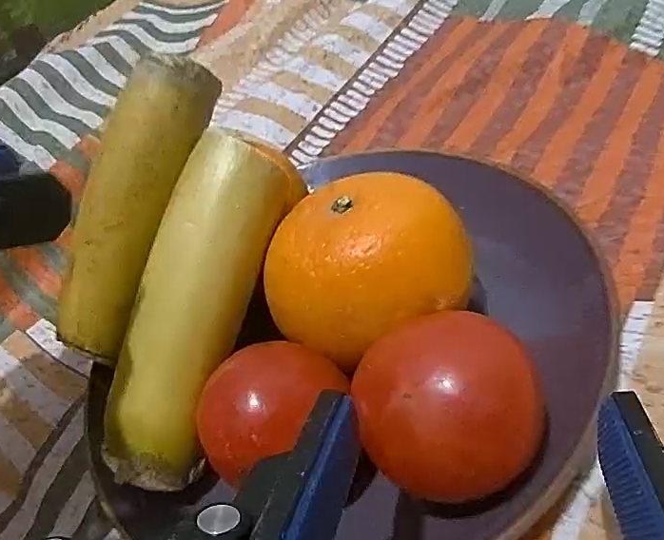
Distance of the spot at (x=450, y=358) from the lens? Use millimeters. It's about 133 millimeters away.
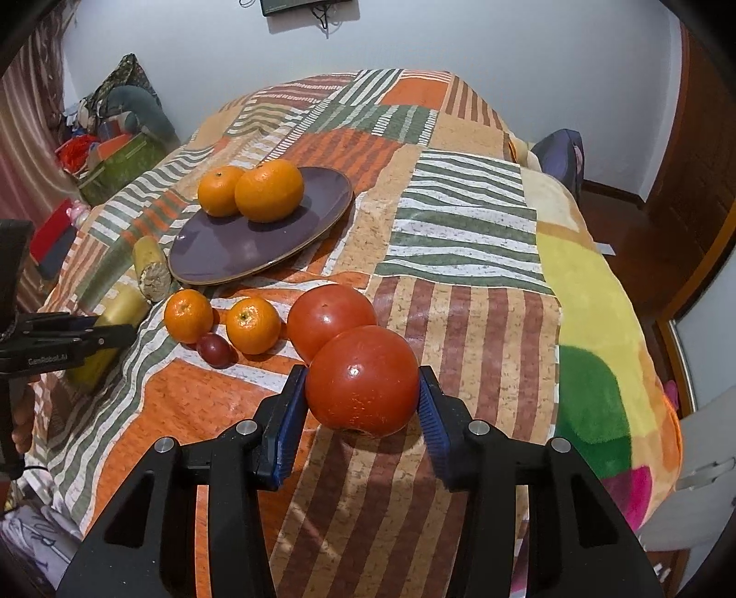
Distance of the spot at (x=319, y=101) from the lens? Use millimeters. It's about 473 millimeters away.
